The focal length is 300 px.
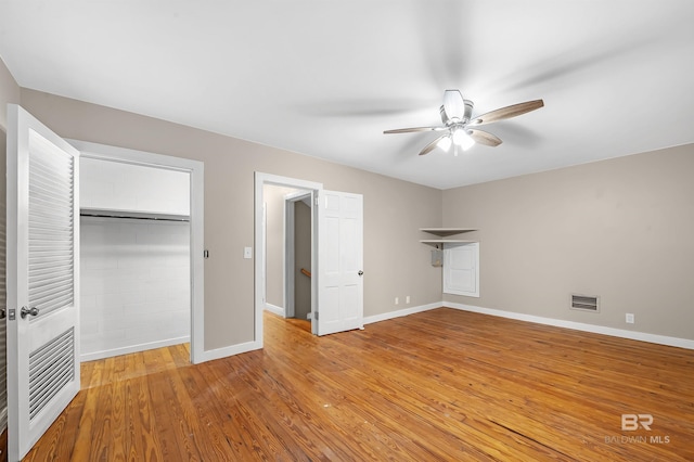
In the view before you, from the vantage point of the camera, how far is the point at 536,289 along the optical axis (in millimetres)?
5105

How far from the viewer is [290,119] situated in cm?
309

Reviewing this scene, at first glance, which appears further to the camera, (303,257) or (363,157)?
(303,257)

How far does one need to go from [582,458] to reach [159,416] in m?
2.87

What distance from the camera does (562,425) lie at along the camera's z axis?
216 centimetres

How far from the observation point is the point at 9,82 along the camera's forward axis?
7.28 ft

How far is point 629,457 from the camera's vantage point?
6.01 ft

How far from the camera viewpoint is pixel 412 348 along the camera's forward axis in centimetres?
378

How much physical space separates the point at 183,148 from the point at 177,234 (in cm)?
126

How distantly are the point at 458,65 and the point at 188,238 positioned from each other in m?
3.72

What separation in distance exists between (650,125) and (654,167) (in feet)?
4.21

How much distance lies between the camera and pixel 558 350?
3707mm

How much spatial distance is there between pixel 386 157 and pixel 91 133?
10.9 ft

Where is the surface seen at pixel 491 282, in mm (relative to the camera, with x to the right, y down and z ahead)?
(2743, 976, 5672)

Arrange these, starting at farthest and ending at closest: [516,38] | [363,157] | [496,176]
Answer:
[496,176]
[363,157]
[516,38]

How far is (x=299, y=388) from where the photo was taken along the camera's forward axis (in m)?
2.71

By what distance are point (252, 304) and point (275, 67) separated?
2.65m

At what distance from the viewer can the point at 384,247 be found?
17.5 ft

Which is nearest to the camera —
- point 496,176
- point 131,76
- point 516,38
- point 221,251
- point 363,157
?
point 516,38

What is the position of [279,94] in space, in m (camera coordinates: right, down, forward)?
(-0.59, -1.18, 2.59)

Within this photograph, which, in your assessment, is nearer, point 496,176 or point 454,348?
point 454,348

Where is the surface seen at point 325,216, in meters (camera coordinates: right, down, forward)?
(-0.32, -0.22, 4.47)

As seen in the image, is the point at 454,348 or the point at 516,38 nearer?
the point at 516,38
